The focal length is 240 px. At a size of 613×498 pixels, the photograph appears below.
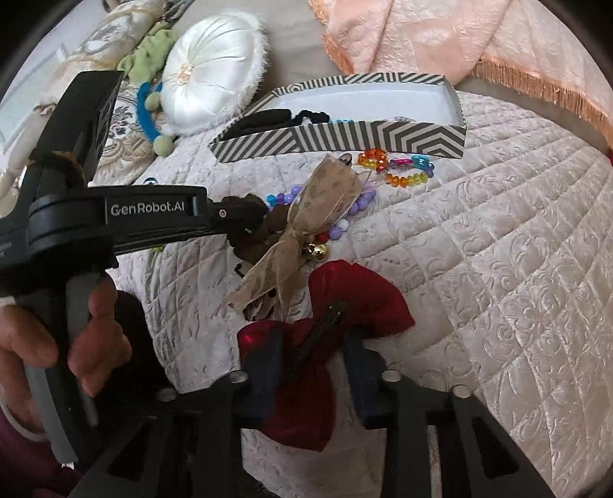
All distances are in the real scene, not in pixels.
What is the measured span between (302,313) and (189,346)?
9.8 cm

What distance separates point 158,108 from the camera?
502 mm

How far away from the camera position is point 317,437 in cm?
9.5

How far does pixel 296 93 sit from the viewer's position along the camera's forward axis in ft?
1.23

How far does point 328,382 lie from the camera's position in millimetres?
110

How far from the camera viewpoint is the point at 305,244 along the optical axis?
147mm

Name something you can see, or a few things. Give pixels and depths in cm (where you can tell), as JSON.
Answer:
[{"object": "red bow hair clip", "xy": [356, 295], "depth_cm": 12.3}, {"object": "white round cushion", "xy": [211, 73]}, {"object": "sheer tan bow", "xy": [307, 226], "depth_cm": 13.5}]

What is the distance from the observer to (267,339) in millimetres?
104

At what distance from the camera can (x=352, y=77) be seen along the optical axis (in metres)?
0.31

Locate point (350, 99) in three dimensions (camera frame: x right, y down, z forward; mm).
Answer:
(69, -286, 312)

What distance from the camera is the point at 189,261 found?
0.675 feet

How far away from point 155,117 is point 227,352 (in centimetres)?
77.3

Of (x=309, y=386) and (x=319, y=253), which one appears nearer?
(x=309, y=386)

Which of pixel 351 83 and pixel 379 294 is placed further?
pixel 351 83

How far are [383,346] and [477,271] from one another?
77mm

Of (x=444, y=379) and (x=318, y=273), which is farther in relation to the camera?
(x=318, y=273)

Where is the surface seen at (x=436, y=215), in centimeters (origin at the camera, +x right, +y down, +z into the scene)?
(9.5, -4.1, 15.3)

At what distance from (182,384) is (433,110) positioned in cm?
42.0
